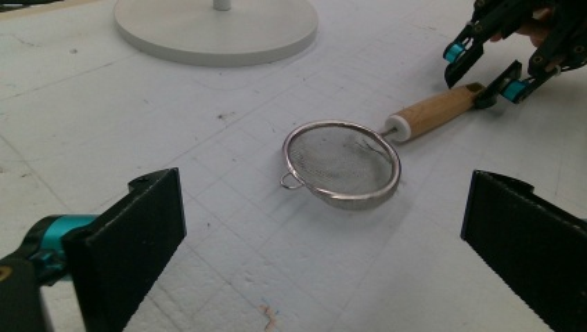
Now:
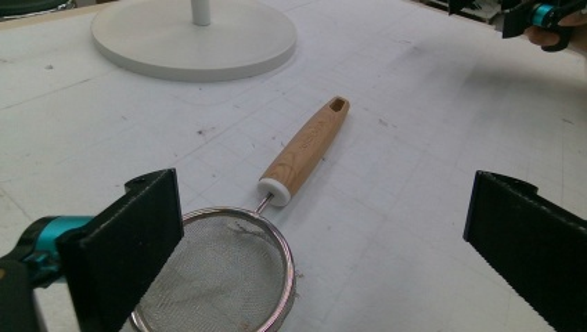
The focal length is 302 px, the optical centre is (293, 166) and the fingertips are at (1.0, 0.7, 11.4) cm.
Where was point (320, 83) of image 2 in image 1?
[341, 70]
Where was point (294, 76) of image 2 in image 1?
[315, 62]
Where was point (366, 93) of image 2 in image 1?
[389, 80]
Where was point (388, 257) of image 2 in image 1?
[411, 247]
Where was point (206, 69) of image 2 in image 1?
[227, 54]
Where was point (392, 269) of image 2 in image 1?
[415, 258]
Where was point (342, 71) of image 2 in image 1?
[364, 58]
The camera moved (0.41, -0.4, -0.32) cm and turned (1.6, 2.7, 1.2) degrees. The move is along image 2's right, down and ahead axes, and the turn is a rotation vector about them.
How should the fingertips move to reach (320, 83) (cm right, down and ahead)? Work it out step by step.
Match in image 1: (341, 70)
Lens distortion: small
Without the rotation = (341, 70) rotated by (-1.6, -2.7, -1.2) degrees = (324, 79)
Shift in x = 324 - 320 = 4 px, too small to triangulate
Depth by eye ≈ 29.2 cm
Right of the camera = (x - centre x) × depth / focal length = (320 - 293) × 29.2 / 302 = 2.6 cm
Down from the camera = (y - centre y) × depth / focal length = (83 - 166) × 29.2 / 302 = -8.0 cm
From the fingertips = (right, down, depth) - fingertips = (2.6, -8.0, 29.2) - (1.0, 0.7, 11.4) = (1.6, -8.7, 17.8) cm
Is that point where the fingertips would close? no
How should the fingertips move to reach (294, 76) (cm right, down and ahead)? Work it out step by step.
Match in image 1: (315, 62)
Lens distortion: small
Without the rotation = (315, 62) rotated by (-1.6, -2.7, -1.2) degrees = (299, 71)
Shift in x = 299 - 294 = 5 px, too small to triangulate
Depth by eye ≈ 29.4 cm
Right of the camera = (x - centre x) × depth / focal length = (294 - 293) × 29.4 / 302 = 0.1 cm
Down from the camera = (y - centre y) × depth / focal length = (76 - 166) × 29.4 / 302 = -8.8 cm
From the fingertips = (right, down, depth) - fingertips = (0.1, -8.8, 29.4) - (1.0, 0.7, 11.4) = (-0.9, -9.5, 18.0) cm
Is that point where the fingertips would close? no
